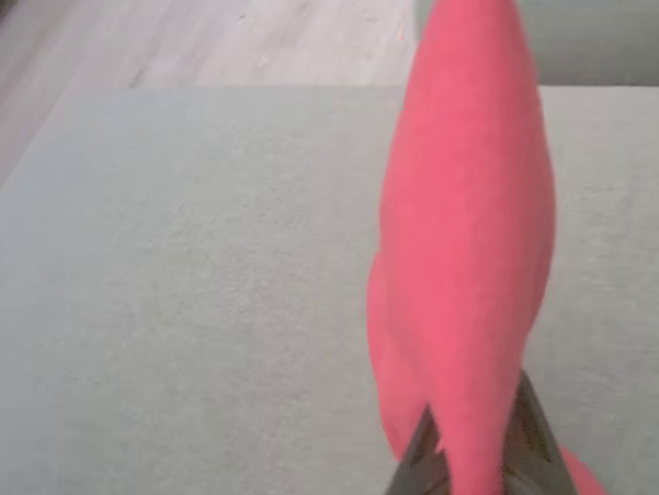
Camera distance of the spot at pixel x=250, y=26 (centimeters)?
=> approx. 132.7 centimeters
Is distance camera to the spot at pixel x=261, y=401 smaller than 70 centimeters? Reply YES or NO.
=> YES
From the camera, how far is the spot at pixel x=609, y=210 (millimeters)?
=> approx. 278 millimeters
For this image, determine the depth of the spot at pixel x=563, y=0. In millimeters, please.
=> approx. 465 millimeters
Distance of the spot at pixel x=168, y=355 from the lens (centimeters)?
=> approx. 39.3 centimeters
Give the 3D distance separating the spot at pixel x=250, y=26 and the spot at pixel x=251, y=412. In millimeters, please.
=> approx. 1150 millimeters
